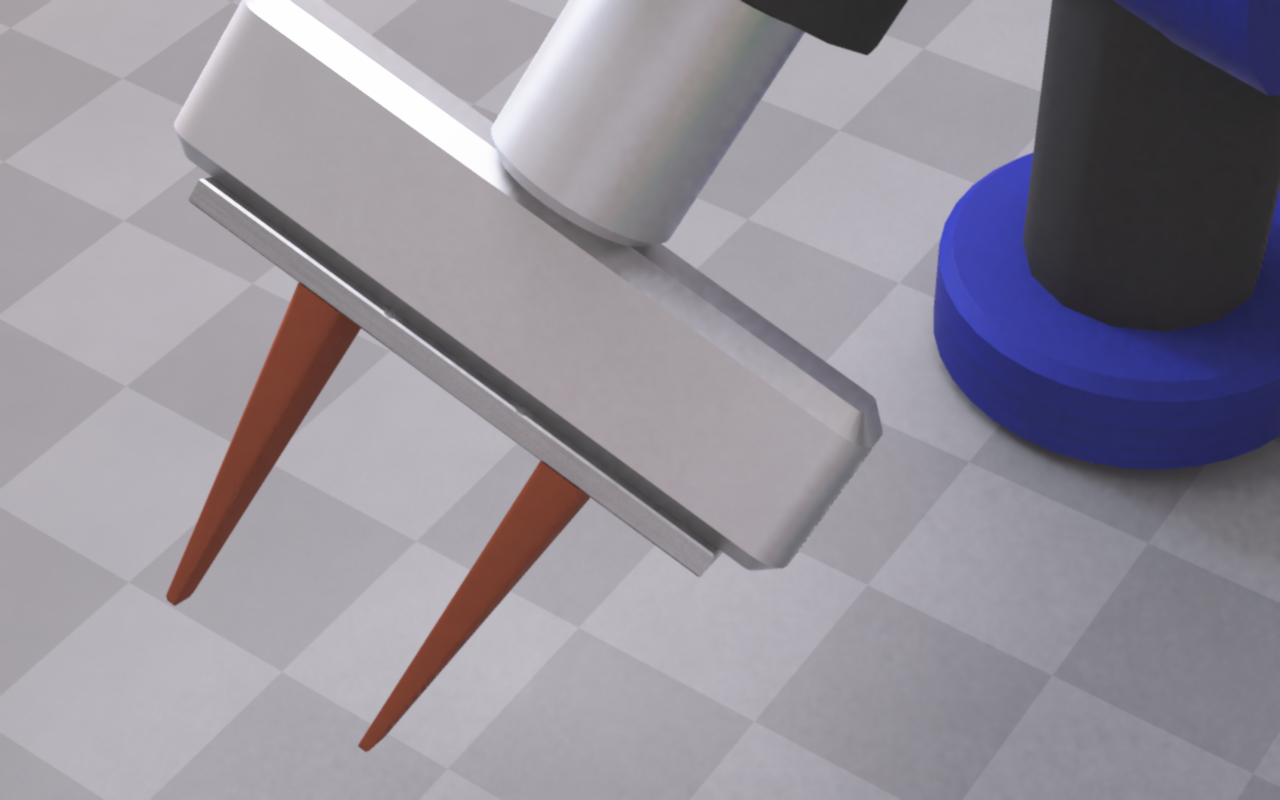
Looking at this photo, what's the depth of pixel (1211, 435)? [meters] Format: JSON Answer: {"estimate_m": 0.643}
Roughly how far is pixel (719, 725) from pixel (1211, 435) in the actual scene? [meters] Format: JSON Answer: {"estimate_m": 0.168}
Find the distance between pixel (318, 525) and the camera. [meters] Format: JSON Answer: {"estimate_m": 0.648}
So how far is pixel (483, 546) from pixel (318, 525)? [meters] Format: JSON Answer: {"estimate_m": 0.049}
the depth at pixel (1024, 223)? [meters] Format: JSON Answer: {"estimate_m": 0.683}
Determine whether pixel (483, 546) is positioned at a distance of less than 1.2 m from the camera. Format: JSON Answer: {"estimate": true}
